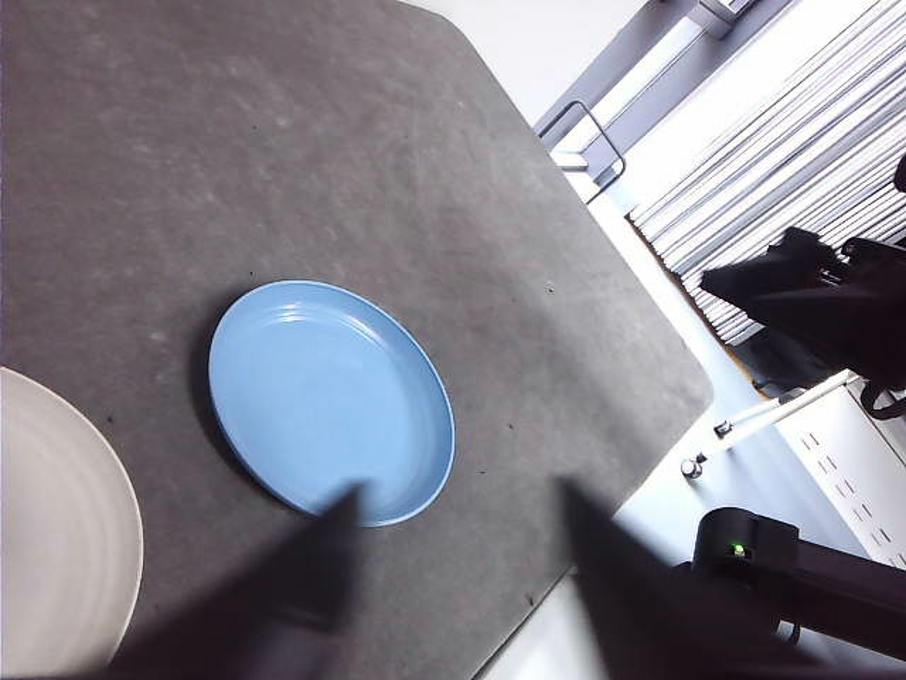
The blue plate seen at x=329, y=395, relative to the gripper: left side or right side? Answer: left
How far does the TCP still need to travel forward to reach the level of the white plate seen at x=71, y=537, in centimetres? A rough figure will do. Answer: approximately 17 centimetres
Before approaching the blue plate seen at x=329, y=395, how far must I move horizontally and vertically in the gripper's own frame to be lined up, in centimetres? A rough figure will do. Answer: left: 10 centimetres / down: 14 centimetres
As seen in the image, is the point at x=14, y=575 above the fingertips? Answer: no
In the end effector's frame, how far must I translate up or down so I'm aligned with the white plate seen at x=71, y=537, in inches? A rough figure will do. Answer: down: 5 inches
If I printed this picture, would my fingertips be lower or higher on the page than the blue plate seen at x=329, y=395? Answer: lower
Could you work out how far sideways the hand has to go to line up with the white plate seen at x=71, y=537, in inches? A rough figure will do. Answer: left: 8 inches
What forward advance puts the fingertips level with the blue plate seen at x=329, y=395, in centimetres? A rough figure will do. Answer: approximately 33 centimetres
